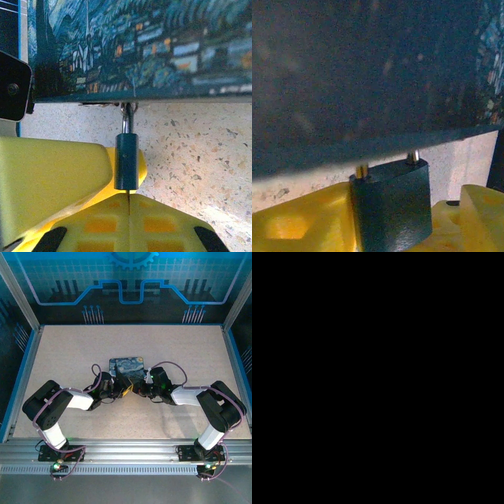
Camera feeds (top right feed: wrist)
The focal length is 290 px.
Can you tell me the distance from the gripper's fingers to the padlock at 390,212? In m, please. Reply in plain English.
The gap from the gripper tips to the padlock at 390,212 is around 0.012 meters.
